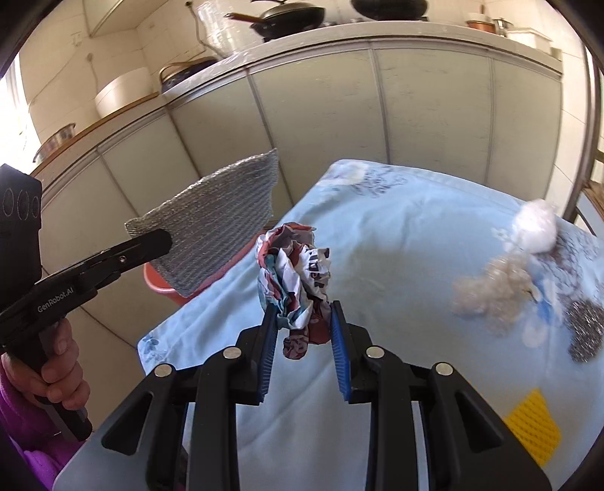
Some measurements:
Is the camera more than 80 mm away from the spot at pixel [447, 297]? (Y/N) Answer: Y
Along the viewing direction, how far away is the spot at pixel [127, 354]? Reply in plain English. Answer: Estimated at 538 mm.
What's the camera depth reading for the spot at pixel [457, 87]? Reply in plain English. Answer: The camera is 461 mm from the spot at pixel [457, 87].
